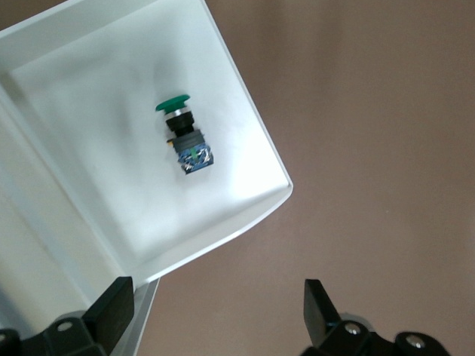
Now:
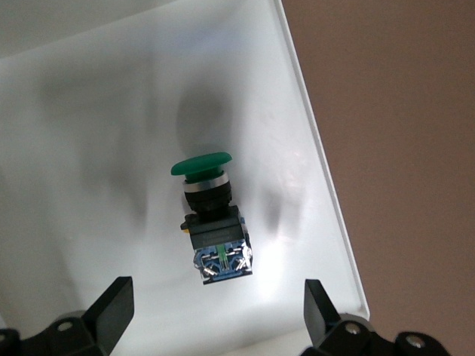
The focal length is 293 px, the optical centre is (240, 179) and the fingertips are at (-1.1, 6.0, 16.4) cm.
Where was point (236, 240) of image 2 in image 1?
[200, 143]
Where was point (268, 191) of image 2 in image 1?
[215, 117]
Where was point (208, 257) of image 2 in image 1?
[186, 157]
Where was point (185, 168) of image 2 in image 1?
[164, 106]
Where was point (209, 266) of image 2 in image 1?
[187, 163]
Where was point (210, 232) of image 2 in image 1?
[185, 141]
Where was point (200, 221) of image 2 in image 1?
[177, 135]
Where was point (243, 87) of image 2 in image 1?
[190, 55]
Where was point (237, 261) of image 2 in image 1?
[203, 157]
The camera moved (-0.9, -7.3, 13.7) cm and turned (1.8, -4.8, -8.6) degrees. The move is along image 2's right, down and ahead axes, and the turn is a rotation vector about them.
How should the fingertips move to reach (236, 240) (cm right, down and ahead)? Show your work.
Same point in image 1: (200, 143)
Lens distortion: small
Corrected for the turn = (200, 143) rotated by (-1.8, 4.8, 8.6) degrees = (230, 149)
Shift in y = 149 - 240 = -91 px
Pixels from centre = 149 - 179 = -30 px
Depth = (focal length * move down - pixels from centre * move ahead) / shift = (293 * (-7.3) - (-30) * 13.7) / (-91) = (-2138.9 - (-411)) / (-91) = -1727.9 / (-91) = 19.0 cm
Right of the camera = (x - centre x) * depth / focal length = (236 - 240) * 19.0 / 293 = -0.3 cm
Down from the camera = (y - centre y) * depth / focal length = (240 - 179) * 19.0 / 293 = 4.0 cm
From the fingertips = (right, down, depth) - fingertips = (-0.3, 4.0, 19.0) - (-1.1, 6.0, 16.4) = (0.8, -2.0, 2.6) cm
Is that point where the fingertips would close? no
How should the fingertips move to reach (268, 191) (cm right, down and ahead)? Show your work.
Same point in image 1: (215, 117)
Lens distortion: small
Corrected for the turn = (215, 117) rotated by (-1.8, 4.8, 8.6) degrees = (248, 125)
Shift in y = 125 - 191 = -66 px
Pixels from centre = 125 - 179 = -54 px
Depth = (focal length * move down - pixels from centre * move ahead) / shift = (293 * (-7.3) - (-54) * 13.7) / (-66) = (-2138.9 - (-739.8)) / (-66) = -1399.1 / (-66) = 21.2 cm
Right of the camera = (x - centre x) * depth / focal length = (268 - 240) * 21.2 / 293 = 2.0 cm
Down from the camera = (y - centre y) * depth / focal length = (191 - 179) * 21.2 / 293 = 0.9 cm
From the fingertips = (right, down, depth) - fingertips = (2.0, 0.9, 21.2) - (-1.1, 6.0, 16.4) = (3.1, -5.1, 4.8) cm
Is that point where the fingertips would close? no
